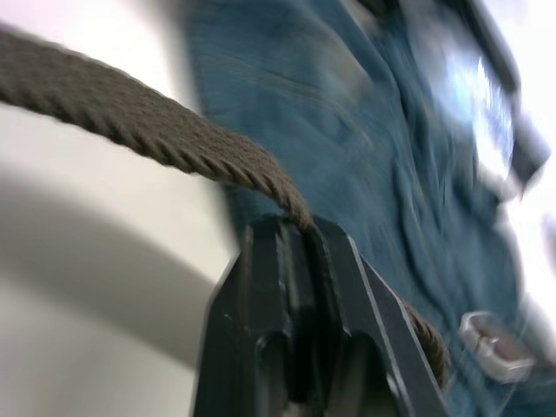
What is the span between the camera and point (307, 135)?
0.21 meters

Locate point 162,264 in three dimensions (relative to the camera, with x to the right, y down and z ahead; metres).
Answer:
(-0.041, 0.021, 0.125)

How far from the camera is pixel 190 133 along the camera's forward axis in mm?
70

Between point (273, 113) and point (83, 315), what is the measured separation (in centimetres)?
14.4

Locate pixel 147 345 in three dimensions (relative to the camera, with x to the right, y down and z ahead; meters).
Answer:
(-0.041, 0.044, 0.110)

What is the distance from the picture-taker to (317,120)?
225mm

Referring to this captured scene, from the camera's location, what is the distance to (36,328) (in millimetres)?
95

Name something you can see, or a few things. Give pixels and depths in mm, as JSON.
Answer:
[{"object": "braid", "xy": [157, 140], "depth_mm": 64}]

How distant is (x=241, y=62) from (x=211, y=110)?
4.6cm

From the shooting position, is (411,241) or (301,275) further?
(411,241)

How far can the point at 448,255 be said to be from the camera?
0.29 meters

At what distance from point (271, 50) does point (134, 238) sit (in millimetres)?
158

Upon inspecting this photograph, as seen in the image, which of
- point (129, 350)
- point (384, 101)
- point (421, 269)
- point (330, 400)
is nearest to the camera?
point (330, 400)

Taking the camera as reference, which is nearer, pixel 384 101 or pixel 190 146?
pixel 190 146

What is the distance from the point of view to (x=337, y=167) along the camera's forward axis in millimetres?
218

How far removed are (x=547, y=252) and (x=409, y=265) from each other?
40.5 centimetres

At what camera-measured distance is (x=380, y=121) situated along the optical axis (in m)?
0.29

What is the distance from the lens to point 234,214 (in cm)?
15.7
